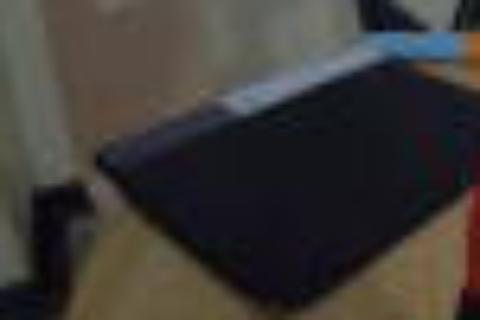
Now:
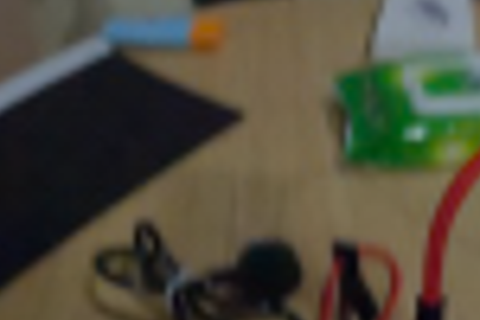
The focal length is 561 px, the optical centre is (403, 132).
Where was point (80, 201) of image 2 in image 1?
[428, 181]
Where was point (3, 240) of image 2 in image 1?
[346, 215]
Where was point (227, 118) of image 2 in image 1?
out of view
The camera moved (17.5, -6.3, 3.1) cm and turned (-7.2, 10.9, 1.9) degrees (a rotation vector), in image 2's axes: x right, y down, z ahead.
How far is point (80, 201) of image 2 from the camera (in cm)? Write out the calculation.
Match in image 1: (428, 181)
Lens distortion: too large to triangulate
Estimated depth ≈ 35.0 cm
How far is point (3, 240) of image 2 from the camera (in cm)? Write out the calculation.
Match in image 1: (346, 215)
Lens distortion: too large to triangulate
Estimated depth ≈ 30.6 cm
